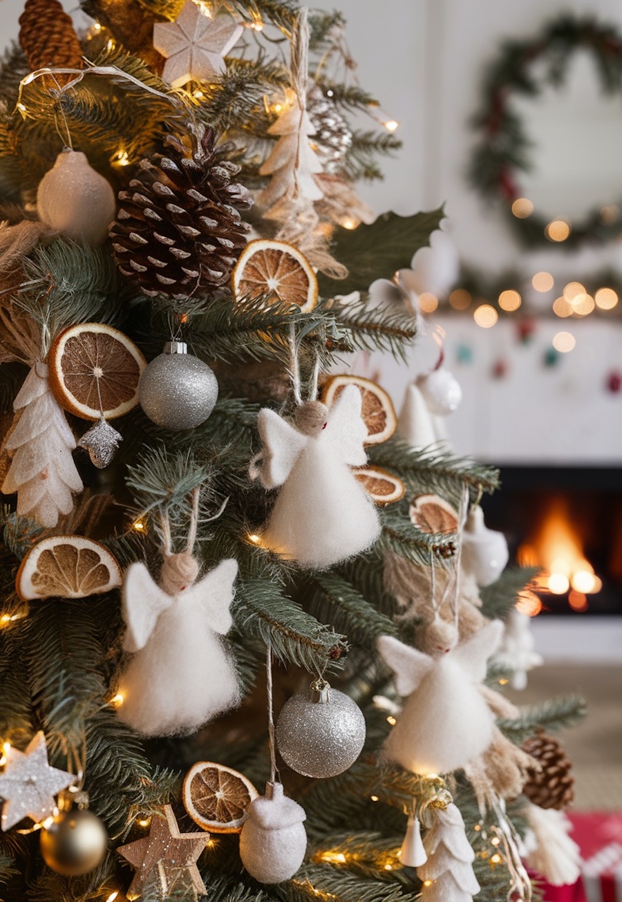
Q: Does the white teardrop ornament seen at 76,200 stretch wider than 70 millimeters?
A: nope
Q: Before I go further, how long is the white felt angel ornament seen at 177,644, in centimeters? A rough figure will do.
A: It's 12 centimeters long.
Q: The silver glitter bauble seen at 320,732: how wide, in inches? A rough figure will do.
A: The silver glitter bauble seen at 320,732: about 2 inches.
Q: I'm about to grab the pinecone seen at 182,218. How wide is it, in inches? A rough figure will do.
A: My estimate is 3 inches.
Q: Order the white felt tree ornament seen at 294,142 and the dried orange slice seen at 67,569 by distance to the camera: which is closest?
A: The dried orange slice, it seems.
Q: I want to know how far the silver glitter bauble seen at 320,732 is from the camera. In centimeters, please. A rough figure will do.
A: It's about 55 centimeters away.
